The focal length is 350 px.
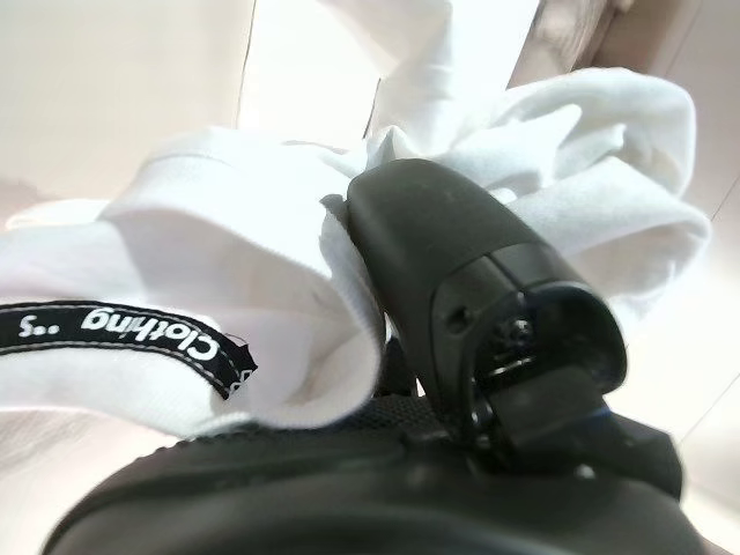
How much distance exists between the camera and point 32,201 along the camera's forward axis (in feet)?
1.34

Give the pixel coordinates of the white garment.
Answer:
(207, 253)
